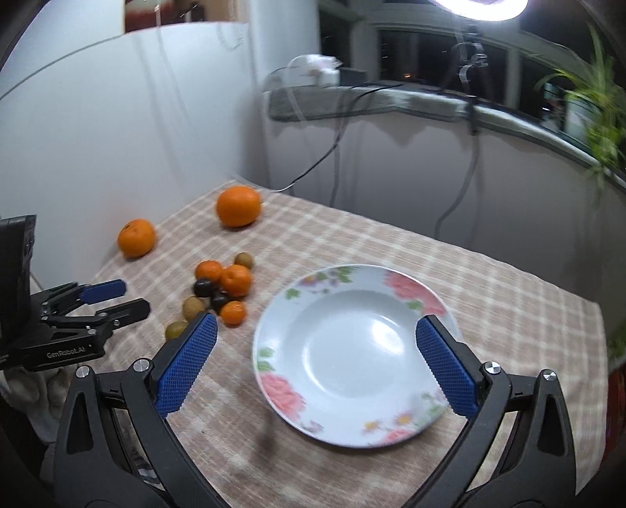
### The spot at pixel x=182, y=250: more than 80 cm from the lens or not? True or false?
false

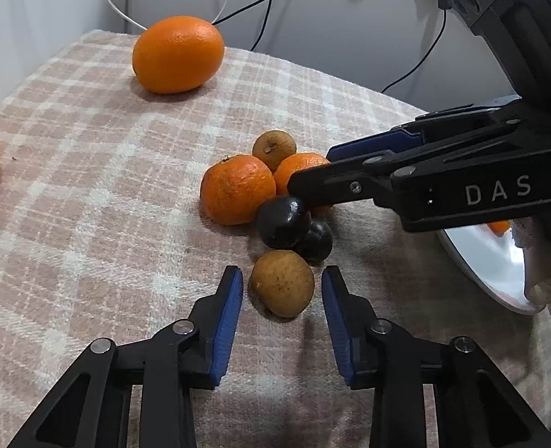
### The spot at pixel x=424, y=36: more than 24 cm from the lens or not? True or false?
true

